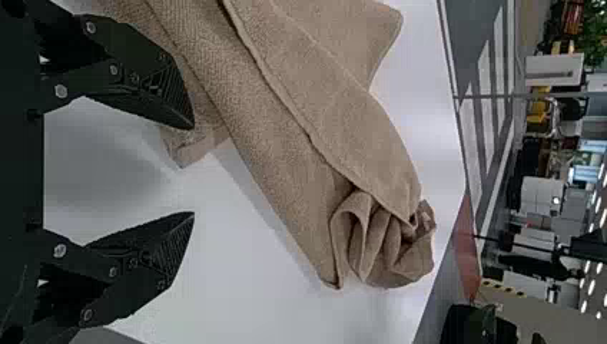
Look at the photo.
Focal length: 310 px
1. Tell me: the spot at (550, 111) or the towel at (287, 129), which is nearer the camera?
The towel at (287, 129)
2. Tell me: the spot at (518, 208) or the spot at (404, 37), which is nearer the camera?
The spot at (404, 37)
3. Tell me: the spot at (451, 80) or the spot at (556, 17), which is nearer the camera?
The spot at (451, 80)
